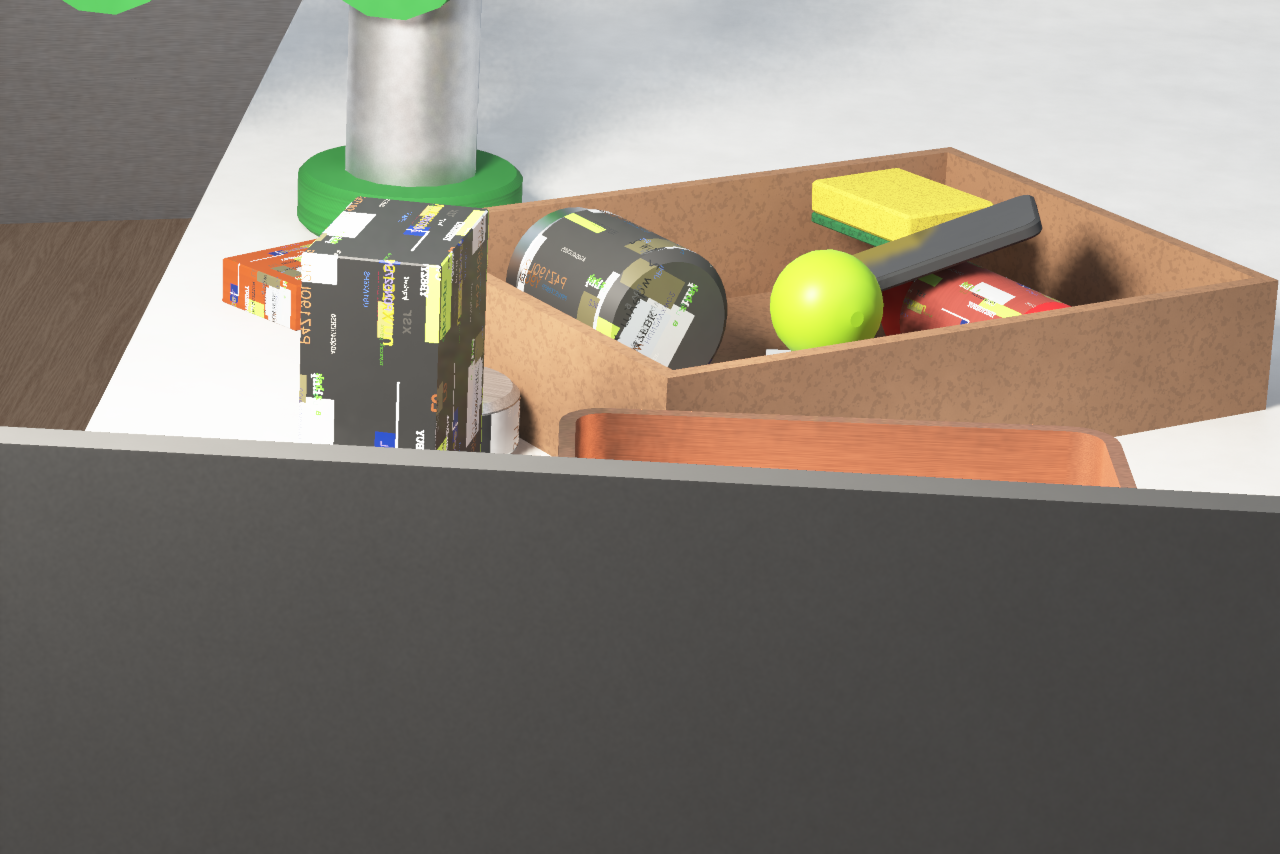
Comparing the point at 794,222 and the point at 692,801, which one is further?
the point at 794,222

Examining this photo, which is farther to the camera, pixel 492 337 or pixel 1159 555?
pixel 492 337

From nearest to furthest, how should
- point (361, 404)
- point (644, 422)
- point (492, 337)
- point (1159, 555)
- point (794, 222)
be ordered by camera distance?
point (1159, 555), point (361, 404), point (644, 422), point (492, 337), point (794, 222)

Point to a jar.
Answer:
[624,284]

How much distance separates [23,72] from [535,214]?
340.3 cm

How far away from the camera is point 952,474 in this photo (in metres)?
2.015

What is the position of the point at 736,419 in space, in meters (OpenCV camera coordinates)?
(0.047, -0.004, 2.005)

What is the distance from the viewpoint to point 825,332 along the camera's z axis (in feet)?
7.145

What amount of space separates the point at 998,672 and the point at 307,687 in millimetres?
278

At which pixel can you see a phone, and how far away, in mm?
(953,242), 2265 mm

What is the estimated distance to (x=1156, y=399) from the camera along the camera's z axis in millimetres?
2226

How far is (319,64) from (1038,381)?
0.888m

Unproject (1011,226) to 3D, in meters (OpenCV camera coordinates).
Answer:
(0.204, -0.110, 2.252)

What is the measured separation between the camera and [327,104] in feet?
9.211

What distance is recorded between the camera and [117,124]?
567.2cm

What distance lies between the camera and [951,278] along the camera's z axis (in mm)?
2269

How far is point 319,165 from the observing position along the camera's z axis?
2530 mm

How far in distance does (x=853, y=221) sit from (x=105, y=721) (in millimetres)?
814

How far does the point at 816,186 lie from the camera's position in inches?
94.10
